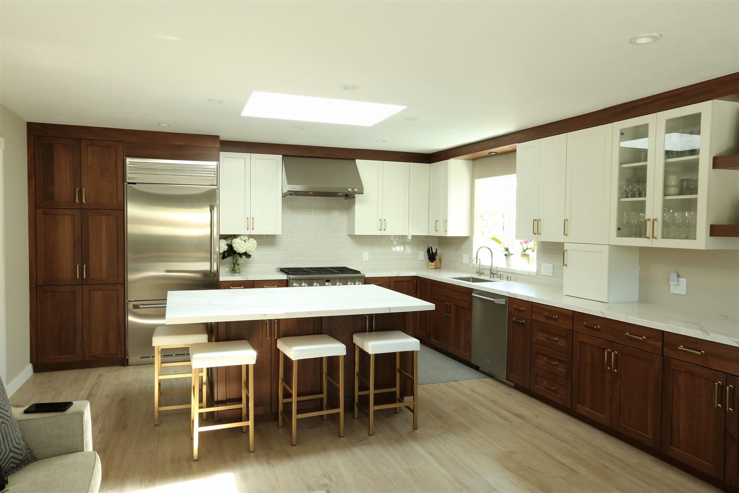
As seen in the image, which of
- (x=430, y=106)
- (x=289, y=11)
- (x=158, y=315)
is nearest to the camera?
(x=289, y=11)

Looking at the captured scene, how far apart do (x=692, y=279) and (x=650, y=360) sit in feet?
2.68

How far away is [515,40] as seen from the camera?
250 cm

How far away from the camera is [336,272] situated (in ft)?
19.3

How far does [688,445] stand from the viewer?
3004 millimetres

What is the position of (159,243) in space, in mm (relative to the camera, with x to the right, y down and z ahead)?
(-2238, -27, 5230)

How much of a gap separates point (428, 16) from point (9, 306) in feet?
13.9

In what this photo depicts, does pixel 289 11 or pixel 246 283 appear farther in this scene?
pixel 246 283

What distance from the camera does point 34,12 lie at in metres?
2.24

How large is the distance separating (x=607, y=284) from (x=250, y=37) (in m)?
3.13

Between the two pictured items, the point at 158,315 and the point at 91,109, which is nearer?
the point at 91,109

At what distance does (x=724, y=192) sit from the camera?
3.15 metres

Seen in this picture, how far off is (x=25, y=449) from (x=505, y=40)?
9.66ft

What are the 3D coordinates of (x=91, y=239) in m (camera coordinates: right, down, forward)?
(-2.88, -0.07, 5.08)

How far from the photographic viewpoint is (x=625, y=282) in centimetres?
392

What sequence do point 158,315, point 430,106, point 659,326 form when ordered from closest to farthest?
point 659,326 < point 430,106 < point 158,315

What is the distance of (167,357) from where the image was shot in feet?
17.3

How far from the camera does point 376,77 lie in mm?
3176

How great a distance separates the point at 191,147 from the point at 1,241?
6.53ft

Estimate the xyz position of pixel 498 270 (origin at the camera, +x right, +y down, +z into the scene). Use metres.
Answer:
(1.51, 0.28, 5.74)

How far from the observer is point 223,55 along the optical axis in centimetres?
278

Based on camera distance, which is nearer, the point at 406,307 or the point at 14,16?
the point at 14,16

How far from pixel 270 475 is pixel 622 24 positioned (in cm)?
308
